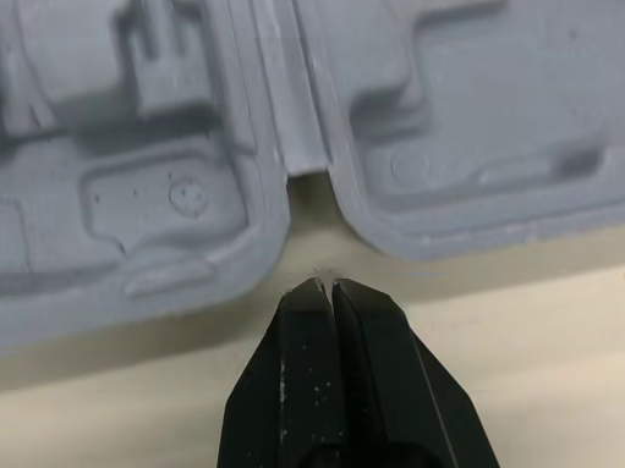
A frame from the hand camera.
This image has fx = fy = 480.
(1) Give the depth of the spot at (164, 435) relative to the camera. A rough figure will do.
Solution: 92mm.
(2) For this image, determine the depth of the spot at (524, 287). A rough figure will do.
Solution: 102mm.
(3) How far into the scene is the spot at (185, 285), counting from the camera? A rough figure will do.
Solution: 75mm.
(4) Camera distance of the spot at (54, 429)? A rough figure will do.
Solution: 91mm.
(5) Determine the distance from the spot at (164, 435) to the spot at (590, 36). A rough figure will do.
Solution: 121mm.
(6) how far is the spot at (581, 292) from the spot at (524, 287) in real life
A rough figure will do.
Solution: 13mm.
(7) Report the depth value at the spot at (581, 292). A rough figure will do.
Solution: 104mm.
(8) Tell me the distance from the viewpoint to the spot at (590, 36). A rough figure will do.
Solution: 105mm.
